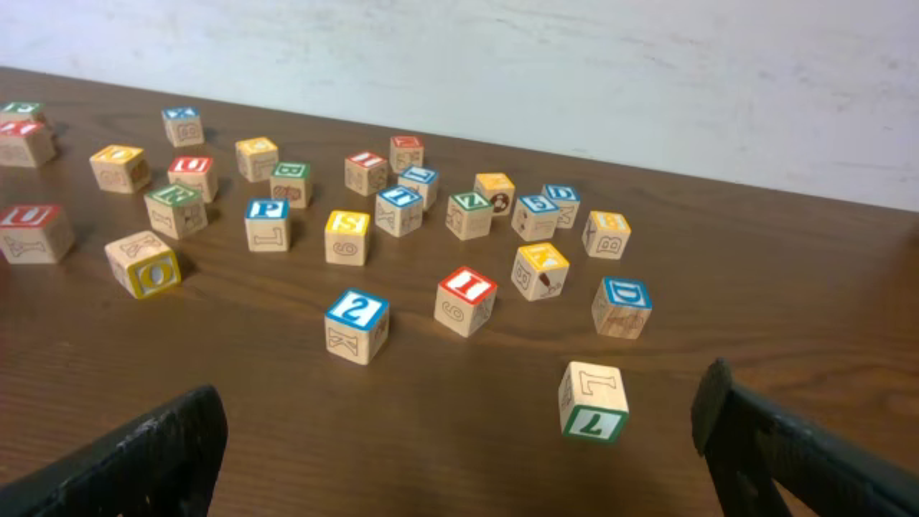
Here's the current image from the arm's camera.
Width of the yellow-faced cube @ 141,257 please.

0.037 metres or so.

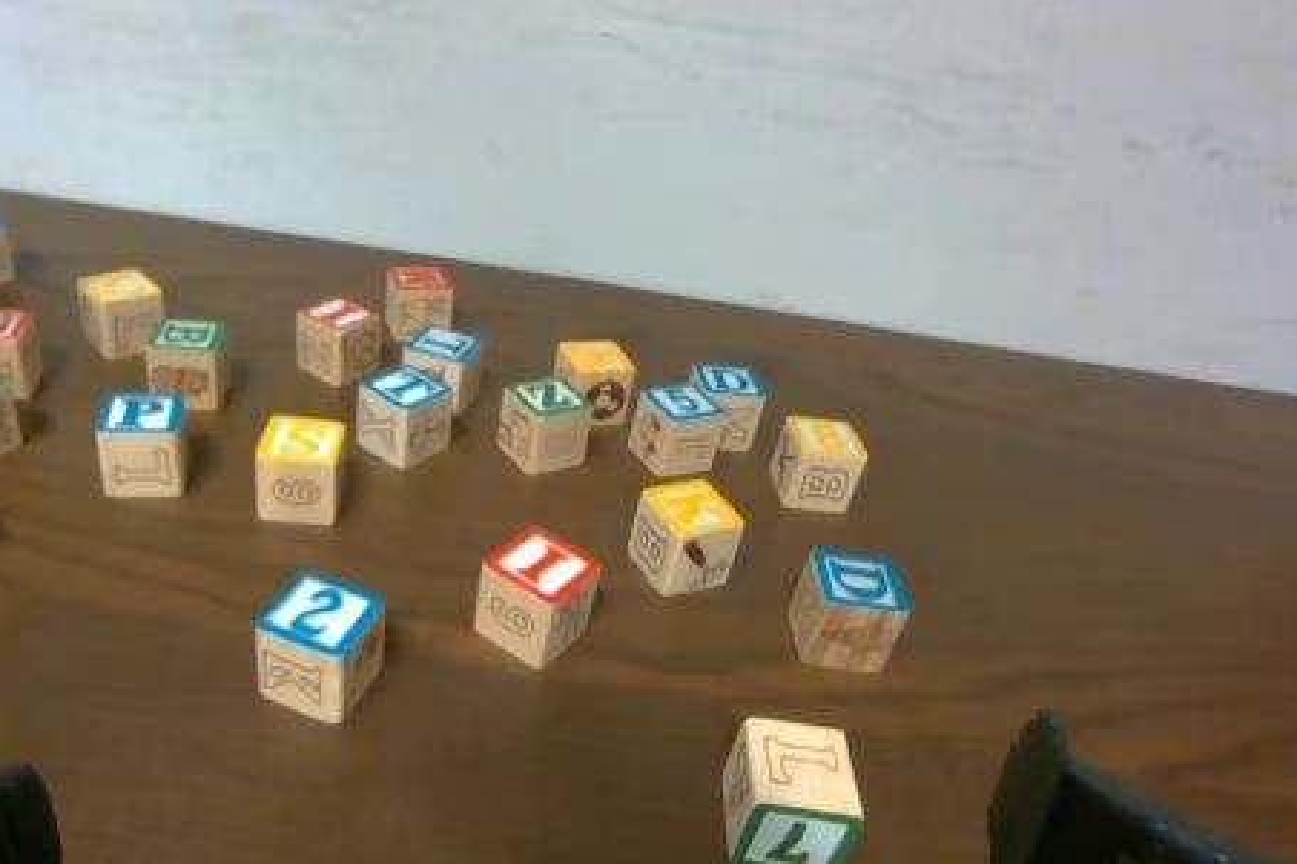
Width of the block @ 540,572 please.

0.040 metres or so.

